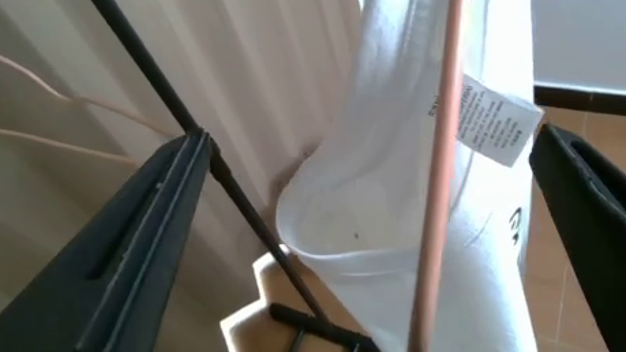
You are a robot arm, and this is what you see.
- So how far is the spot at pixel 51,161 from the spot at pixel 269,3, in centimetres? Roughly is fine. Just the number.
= 68
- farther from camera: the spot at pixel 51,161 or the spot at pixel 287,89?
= spot at pixel 287,89
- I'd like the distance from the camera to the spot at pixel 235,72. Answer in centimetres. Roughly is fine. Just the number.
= 113
